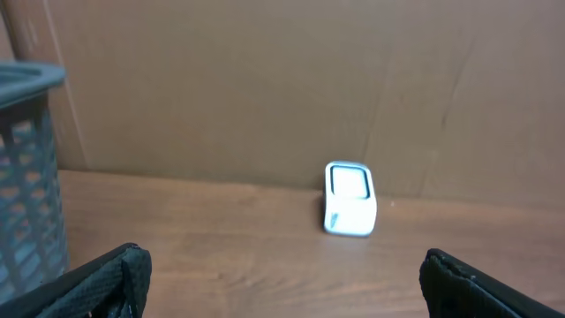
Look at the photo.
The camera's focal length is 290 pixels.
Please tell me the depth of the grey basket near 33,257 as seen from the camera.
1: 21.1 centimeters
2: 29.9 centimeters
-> 2
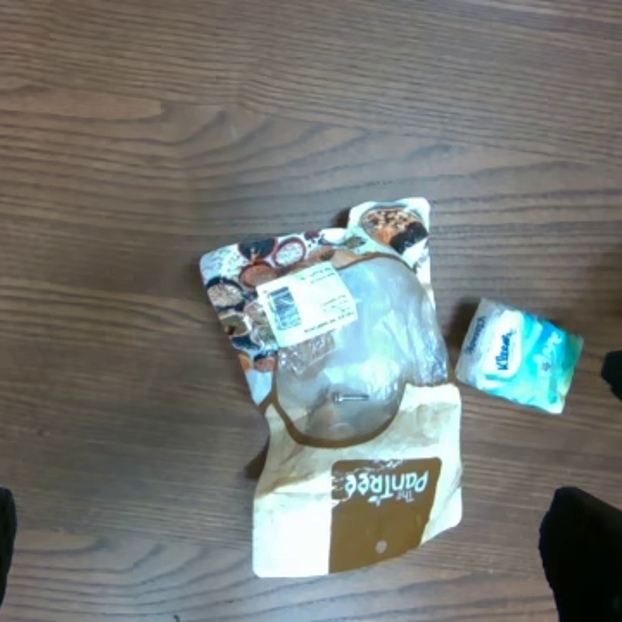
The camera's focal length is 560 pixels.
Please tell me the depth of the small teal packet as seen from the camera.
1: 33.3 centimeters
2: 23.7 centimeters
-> 1
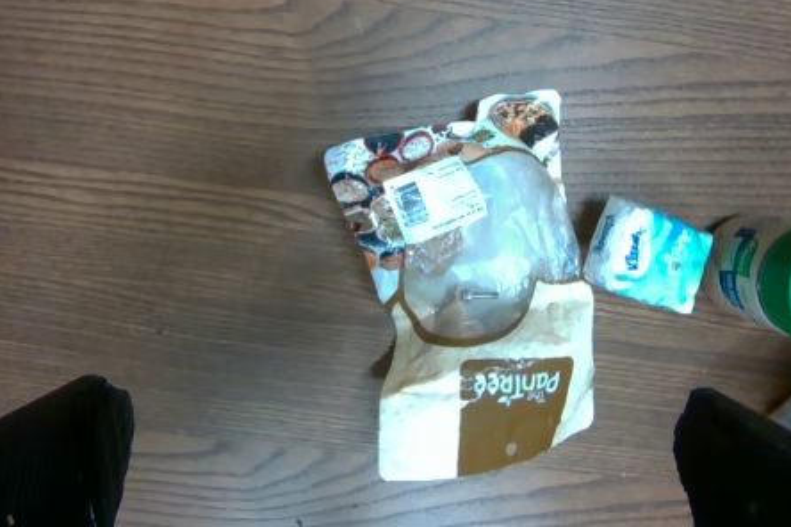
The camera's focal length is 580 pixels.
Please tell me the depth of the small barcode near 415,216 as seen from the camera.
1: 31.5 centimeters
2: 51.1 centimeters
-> 1
